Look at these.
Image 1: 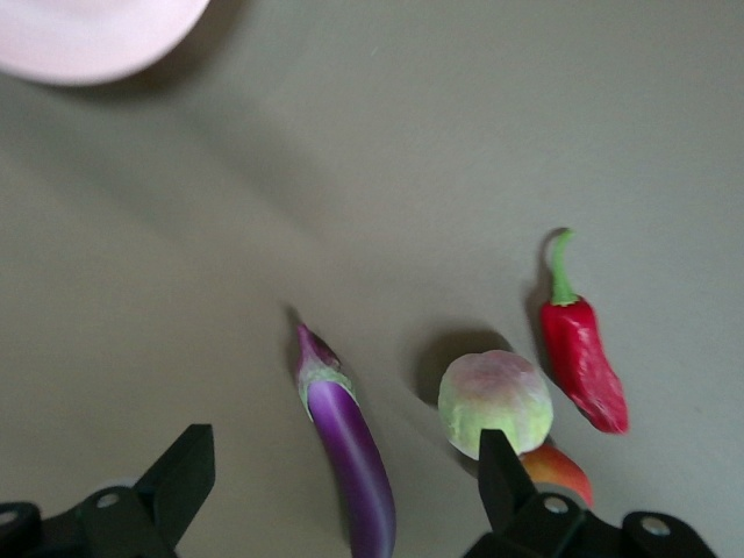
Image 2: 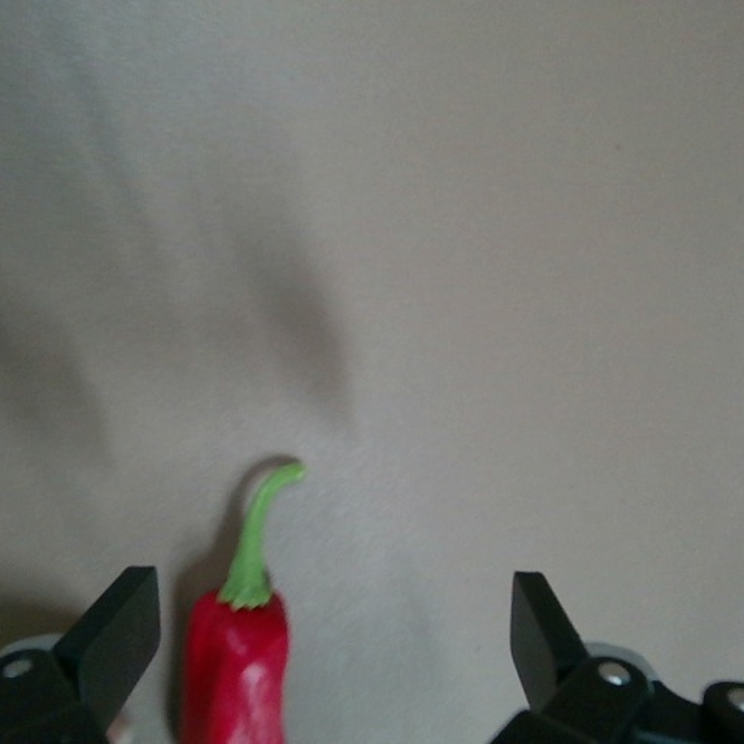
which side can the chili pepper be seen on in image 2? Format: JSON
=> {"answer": "left"}
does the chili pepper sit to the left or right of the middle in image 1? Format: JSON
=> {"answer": "right"}
